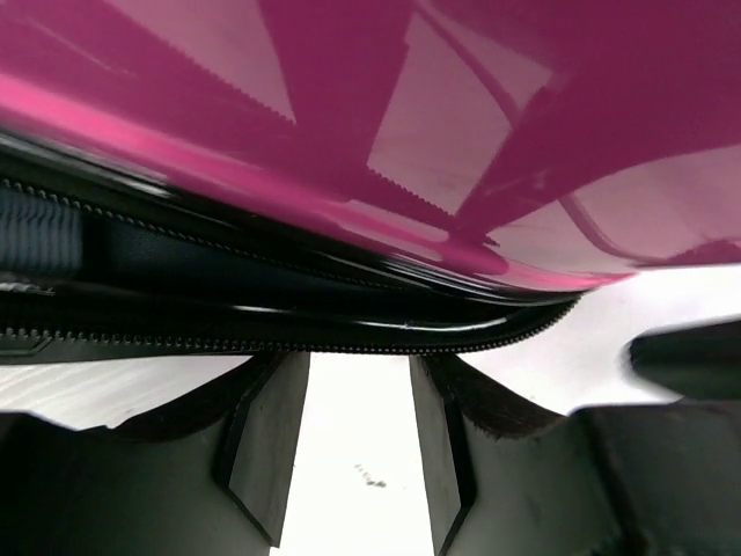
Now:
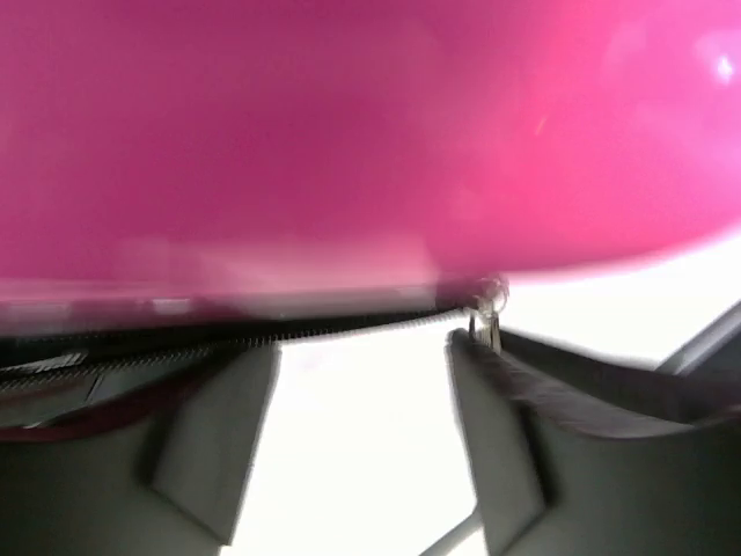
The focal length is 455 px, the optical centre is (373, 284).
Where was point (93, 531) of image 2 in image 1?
on the gripper
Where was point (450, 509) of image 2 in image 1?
hidden
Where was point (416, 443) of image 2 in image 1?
hidden
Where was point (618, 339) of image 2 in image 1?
hidden
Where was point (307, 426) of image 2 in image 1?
[392, 387]
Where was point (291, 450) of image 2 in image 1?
[373, 409]
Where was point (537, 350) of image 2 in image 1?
on the gripper
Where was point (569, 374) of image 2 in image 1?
on the gripper
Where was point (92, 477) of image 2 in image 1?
on the gripper
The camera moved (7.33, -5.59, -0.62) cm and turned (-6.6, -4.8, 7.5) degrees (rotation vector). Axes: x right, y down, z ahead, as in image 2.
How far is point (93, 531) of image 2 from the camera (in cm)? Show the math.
In image 1: it moves with the camera, so can't triangulate
Estimated depth ≈ 7.5 cm
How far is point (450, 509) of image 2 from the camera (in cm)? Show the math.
In image 1: hidden, so can't triangulate
Estimated depth ≈ 29.1 cm
